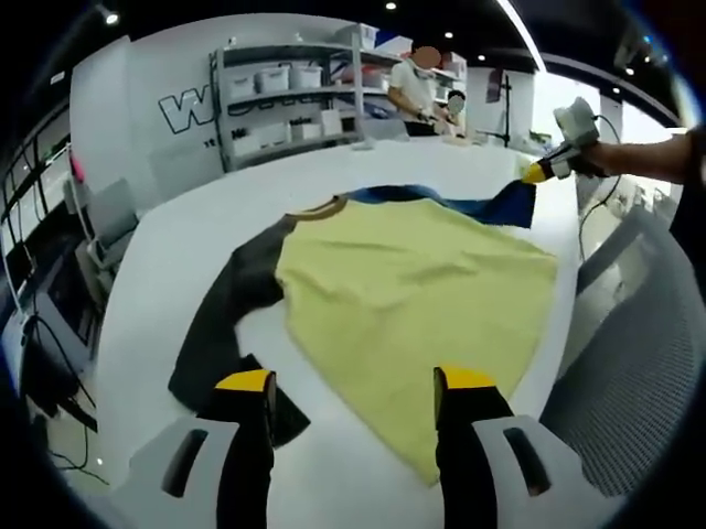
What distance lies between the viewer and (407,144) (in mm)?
1180

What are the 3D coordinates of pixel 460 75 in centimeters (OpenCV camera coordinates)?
(205.4, -376.7, 318.2)

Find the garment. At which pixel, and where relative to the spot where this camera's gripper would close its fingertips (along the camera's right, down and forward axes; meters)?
[414,292], offset (0.065, -0.020, 0.128)

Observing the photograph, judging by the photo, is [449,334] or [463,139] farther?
[463,139]

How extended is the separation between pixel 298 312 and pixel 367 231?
0.18m

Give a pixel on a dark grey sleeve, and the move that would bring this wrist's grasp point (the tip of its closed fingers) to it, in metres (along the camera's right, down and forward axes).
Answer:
(226, 320), offset (-0.139, 0.010, 0.097)

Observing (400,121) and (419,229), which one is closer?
(419,229)

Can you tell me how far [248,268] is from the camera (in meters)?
0.29

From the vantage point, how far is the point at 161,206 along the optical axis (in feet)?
2.27

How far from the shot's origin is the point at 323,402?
161 millimetres

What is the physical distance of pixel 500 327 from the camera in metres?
0.20

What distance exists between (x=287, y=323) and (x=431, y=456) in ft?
0.59

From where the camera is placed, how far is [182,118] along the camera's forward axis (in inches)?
61.55

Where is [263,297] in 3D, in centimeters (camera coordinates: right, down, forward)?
(-11.0, 3.8, 25.7)

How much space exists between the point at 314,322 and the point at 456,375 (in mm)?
158

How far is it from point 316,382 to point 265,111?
2.93m

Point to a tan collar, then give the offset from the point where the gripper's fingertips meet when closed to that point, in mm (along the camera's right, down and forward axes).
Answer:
(318, 212), offset (-71, -149, 304)

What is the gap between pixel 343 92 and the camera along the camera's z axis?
213.1 centimetres

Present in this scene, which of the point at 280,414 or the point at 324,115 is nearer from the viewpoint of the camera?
the point at 280,414

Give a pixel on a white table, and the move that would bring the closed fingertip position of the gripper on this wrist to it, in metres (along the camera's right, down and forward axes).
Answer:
[177,254], offset (-0.352, -0.071, 0.237)

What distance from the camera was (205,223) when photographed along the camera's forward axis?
18.27 inches
